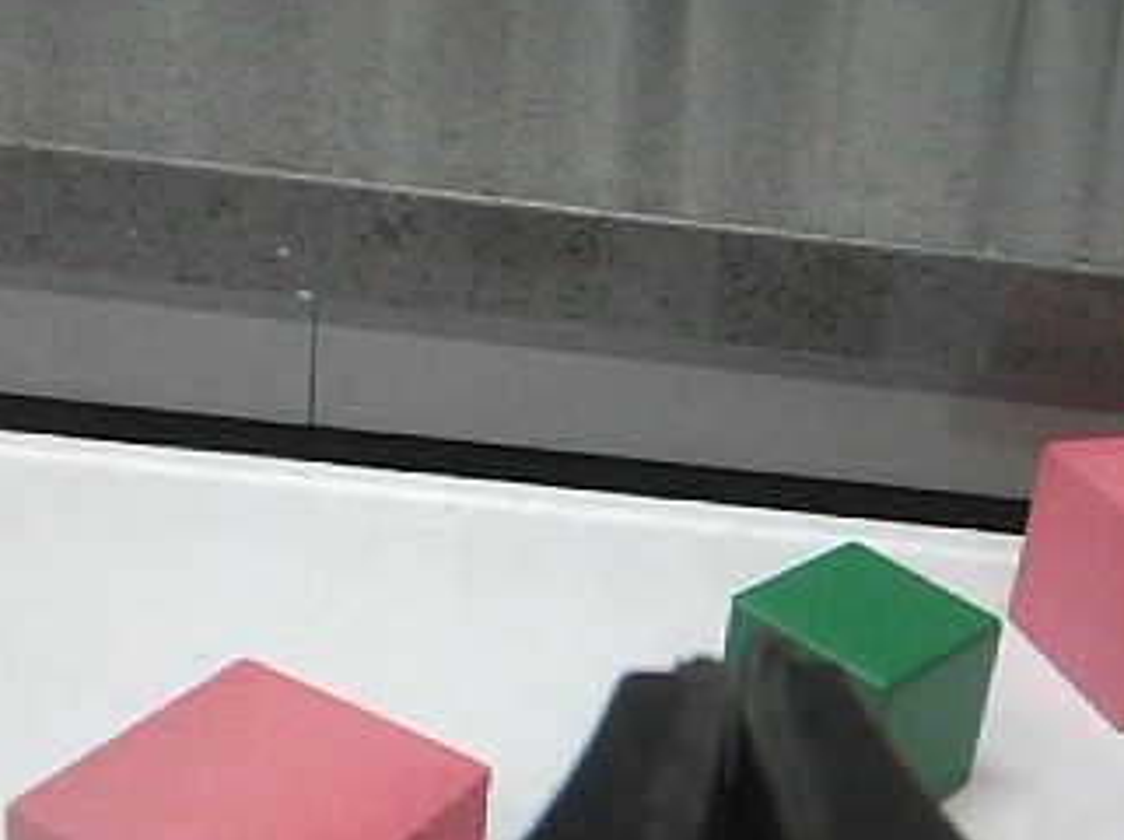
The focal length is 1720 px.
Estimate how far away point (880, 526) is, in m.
0.560
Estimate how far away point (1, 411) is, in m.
0.556
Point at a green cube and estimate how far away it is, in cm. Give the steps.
Pixel: (915, 649)
Edges: (755, 585), (983, 715)
Apparent span = √((983 - 755)² + (715 - 585)²) = 262 px
Actual span ≈ 6.4 cm
Depth = focal length · actual span / apparent span = 1720 · 6.4 / 262 = 42.0 cm
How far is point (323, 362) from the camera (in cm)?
54.6
